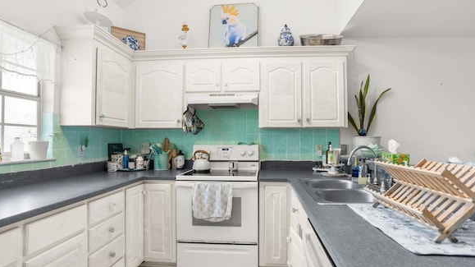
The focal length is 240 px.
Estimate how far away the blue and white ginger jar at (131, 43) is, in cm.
266.8
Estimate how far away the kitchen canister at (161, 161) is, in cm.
268.2
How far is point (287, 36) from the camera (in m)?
2.65
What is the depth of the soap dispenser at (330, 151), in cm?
251.1
